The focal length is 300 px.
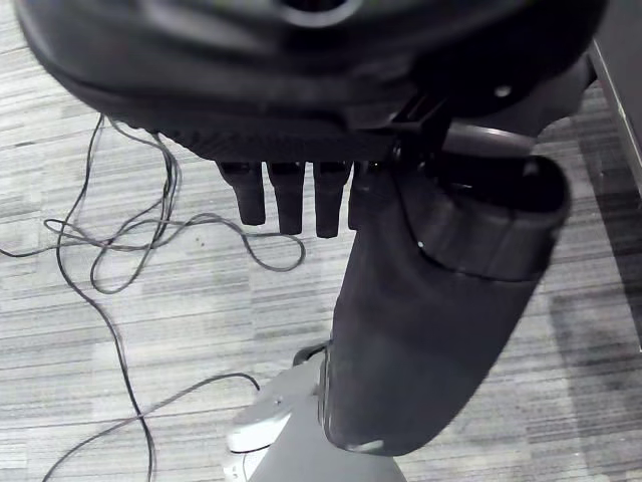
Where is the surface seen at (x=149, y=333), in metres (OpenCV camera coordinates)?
(-0.392, 0.171, 0.643)

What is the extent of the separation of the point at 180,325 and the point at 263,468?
52.2 centimetres

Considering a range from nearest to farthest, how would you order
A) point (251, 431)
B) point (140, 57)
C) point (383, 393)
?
point (140, 57), point (383, 393), point (251, 431)

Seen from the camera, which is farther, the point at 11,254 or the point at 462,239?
the point at 11,254

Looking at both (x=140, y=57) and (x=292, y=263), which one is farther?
(x=292, y=263)

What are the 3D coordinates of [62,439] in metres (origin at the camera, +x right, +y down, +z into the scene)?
(-0.564, 0.386, 0.619)

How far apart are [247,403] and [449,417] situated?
61.7 centimetres

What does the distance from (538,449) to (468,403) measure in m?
0.14

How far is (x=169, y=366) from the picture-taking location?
24.75 inches

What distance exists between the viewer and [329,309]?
2.030ft

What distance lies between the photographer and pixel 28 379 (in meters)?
0.65

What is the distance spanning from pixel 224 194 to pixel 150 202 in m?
0.17

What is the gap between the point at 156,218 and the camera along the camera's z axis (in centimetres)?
69.0

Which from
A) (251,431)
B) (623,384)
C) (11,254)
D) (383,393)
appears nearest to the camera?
(383,393)

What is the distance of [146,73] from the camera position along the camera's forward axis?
0.131 ft

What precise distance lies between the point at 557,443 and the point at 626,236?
0.41 m

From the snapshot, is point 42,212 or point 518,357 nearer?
point 518,357

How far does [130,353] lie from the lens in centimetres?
63.9

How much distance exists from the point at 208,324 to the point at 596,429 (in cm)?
75.7

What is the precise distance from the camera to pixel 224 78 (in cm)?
4.3

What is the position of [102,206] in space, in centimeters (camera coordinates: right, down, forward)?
(-54.0, -10.8, 70.6)

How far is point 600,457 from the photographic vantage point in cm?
52.5

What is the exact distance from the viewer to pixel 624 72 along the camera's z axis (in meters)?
0.36
